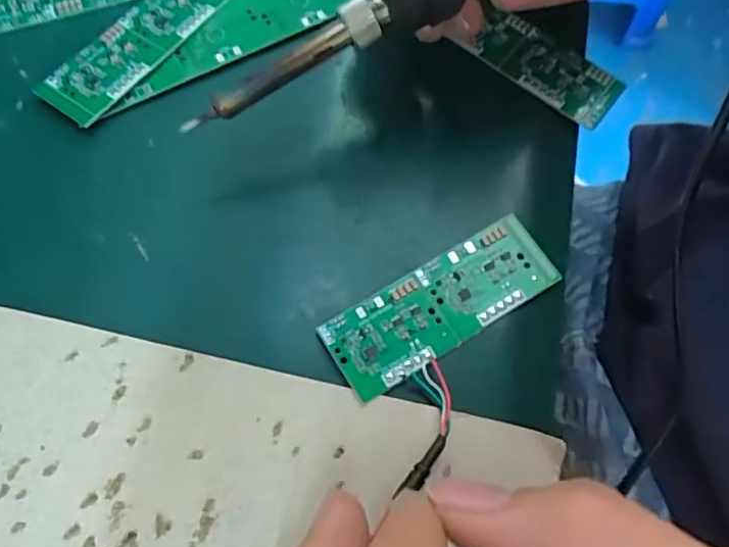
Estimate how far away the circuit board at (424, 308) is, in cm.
17.8
